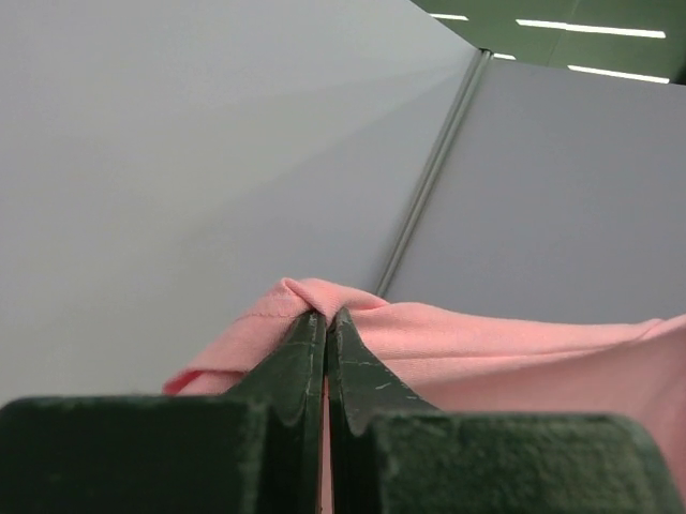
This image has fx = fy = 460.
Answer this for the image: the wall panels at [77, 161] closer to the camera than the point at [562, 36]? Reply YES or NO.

YES.

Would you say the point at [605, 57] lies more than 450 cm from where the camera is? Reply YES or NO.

NO.

